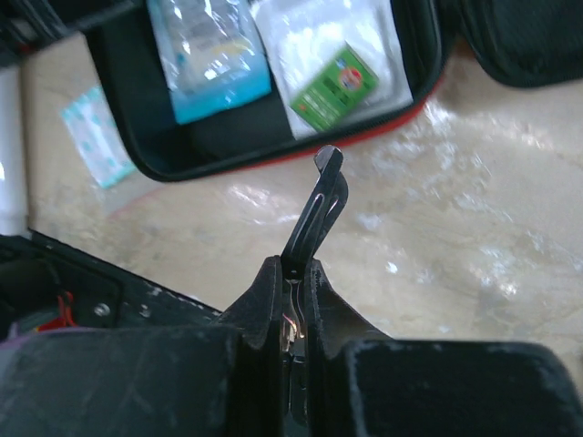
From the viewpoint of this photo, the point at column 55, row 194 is 15.3 in away.
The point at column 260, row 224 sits 13.2 in from the camera.
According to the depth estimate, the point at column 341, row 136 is 8.6 in from the camera.
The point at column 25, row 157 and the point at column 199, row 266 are 9.1 in apart.
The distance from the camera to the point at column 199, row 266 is 14.2 in.
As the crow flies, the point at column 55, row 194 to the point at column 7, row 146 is 2.4 in.
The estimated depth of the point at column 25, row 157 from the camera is 15.3 in.
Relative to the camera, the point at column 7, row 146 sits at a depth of 14.2 in.
